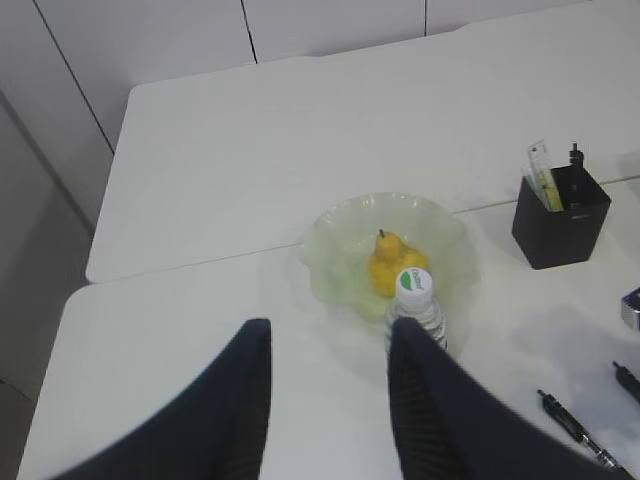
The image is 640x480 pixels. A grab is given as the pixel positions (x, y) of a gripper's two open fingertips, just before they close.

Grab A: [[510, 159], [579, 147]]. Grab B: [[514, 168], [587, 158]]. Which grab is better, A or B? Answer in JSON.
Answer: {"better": "B", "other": "slips"}

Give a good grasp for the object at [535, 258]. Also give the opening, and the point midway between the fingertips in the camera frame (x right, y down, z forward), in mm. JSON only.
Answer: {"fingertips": [[517, 170], [585, 159]], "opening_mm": 85, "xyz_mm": [289, -74, 621]}

